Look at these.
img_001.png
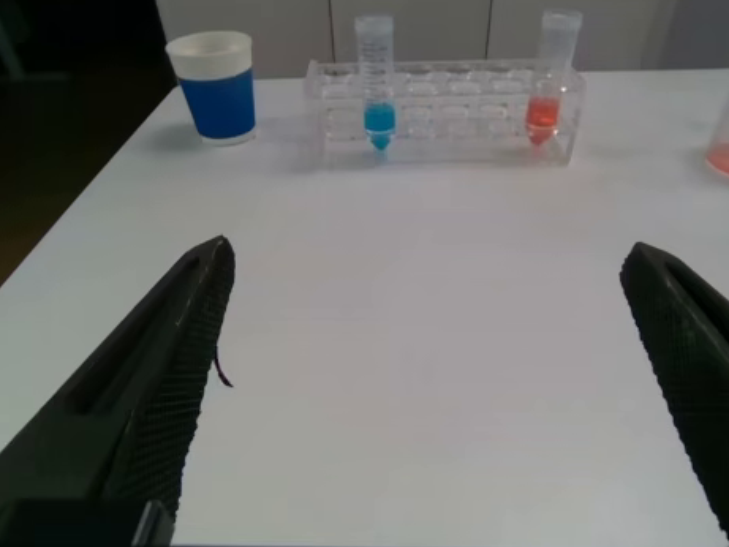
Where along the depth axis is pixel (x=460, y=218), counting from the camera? approx. 40.1 centimeters
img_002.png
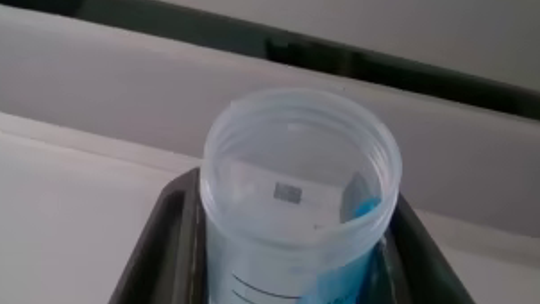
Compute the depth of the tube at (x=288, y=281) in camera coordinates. approx. 9.9 centimeters
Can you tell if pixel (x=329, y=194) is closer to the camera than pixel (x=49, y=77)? yes
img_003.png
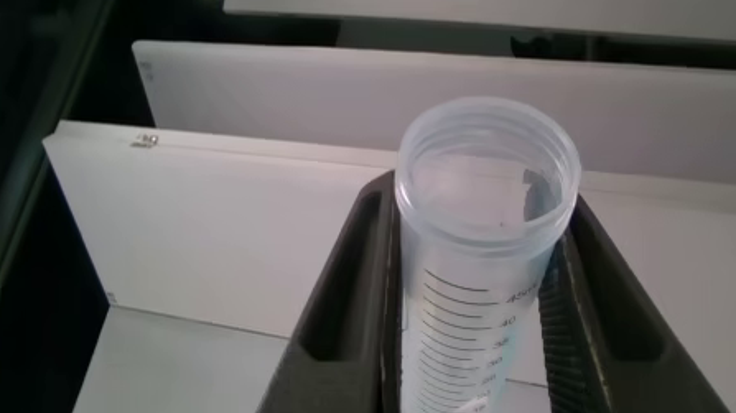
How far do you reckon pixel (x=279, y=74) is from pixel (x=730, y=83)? approx. 83.8 centimeters
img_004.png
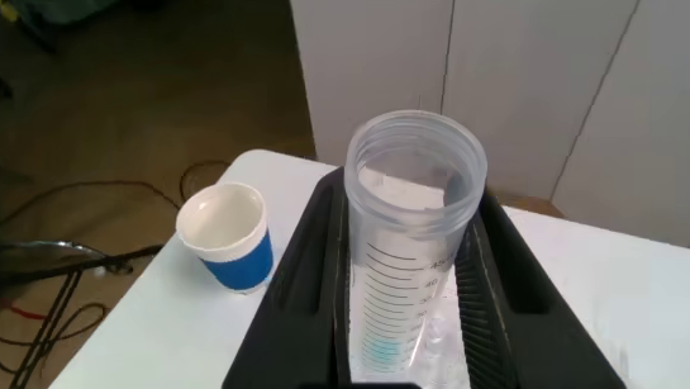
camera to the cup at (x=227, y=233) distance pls approx. 37.3 centimeters
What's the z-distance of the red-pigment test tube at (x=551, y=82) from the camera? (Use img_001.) approx. 43.0 centimeters
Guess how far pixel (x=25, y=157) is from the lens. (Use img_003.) approx. 251.9 centimeters
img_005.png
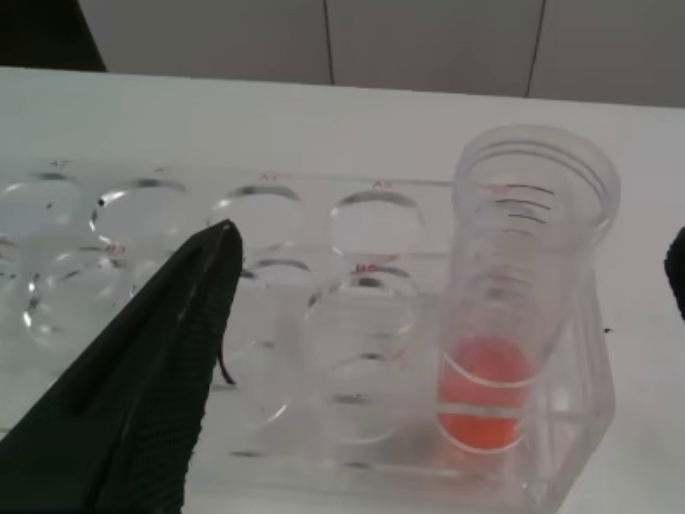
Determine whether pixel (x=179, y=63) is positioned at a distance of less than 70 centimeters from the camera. no
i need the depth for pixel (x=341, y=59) approx. 112.3 centimeters
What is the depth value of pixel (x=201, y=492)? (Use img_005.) approx. 18.6 centimeters
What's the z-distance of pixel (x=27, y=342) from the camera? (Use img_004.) approx. 123.0 centimeters
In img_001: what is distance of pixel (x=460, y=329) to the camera approx. 31.1 centimeters
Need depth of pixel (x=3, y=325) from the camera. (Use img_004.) approx. 127.4 centimeters
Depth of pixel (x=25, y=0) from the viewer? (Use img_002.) approx. 148.7 centimeters
